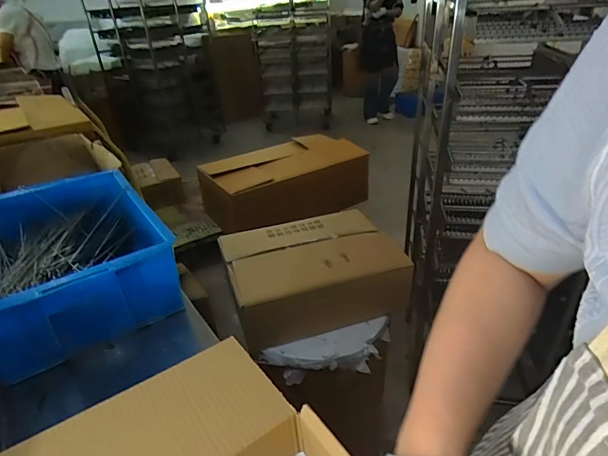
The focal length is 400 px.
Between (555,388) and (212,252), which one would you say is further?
(212,252)

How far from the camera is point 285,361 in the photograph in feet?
2.79

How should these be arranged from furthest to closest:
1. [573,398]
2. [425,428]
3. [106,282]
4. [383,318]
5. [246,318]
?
[383,318]
[246,318]
[106,282]
[425,428]
[573,398]

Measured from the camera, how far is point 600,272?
19.4 cm

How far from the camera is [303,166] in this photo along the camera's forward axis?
142.9 cm

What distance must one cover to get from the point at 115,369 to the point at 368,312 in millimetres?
534

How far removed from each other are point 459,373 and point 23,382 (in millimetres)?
618

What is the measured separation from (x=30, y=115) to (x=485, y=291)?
4.790 ft

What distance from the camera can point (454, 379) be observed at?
0.944 ft

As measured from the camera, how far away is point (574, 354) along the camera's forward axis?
0.19 m

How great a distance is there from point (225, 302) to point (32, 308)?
4.858ft

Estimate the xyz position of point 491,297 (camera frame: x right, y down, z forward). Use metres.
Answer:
(0.152, 0.057, 0.322)

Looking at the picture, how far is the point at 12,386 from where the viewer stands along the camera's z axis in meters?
0.58

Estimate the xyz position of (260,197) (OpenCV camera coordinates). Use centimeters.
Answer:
(-14.6, -10.1, 134.1)

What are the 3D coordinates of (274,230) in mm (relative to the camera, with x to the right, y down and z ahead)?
(-74, 6, 1001)

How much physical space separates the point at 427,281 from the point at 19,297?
2.997 feet

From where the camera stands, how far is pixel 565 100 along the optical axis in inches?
9.41

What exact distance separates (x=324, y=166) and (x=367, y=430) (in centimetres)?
91.3

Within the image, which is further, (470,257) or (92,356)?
(92,356)

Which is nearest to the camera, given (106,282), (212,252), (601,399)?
(601,399)

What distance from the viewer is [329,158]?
1461 millimetres

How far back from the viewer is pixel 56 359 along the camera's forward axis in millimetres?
610

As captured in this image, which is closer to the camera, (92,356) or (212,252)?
(92,356)
